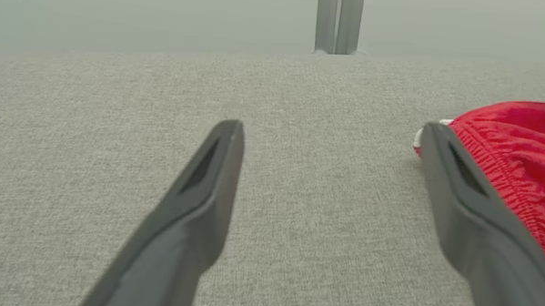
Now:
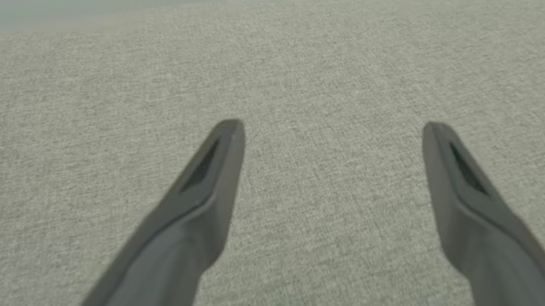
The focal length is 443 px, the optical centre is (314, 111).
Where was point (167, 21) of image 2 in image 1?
[279, 67]
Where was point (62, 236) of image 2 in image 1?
hidden
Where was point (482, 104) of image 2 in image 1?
hidden
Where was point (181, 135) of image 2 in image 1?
[288, 154]
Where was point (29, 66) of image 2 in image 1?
[184, 88]
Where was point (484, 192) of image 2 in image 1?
on the gripper
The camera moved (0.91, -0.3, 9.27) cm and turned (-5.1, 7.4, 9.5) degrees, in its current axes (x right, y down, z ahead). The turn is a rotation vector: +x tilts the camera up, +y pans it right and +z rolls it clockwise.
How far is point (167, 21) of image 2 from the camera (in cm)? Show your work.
Match in image 1: (279, 67)
Lens distortion: small
Corrected for the turn = (279, 67) rotated by (5.1, -7.4, -9.5) degrees = (210, 37)
Parallax in x = 210 − 167 = 43 px
Pixels from centre = 210 − 314 = -104 px
Depth = (focal length × move right − pixels from centre × move ahead) / parallax = (443 × 0.91 − (-104) × 9.27) / 43 = (403.13 − (-964.08)) / 43 = 1367.21 / 43 = 31.8 cm
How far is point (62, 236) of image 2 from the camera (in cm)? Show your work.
Match in image 1: hidden, so can't triangulate
Depth by eye ≈ 16.3 cm
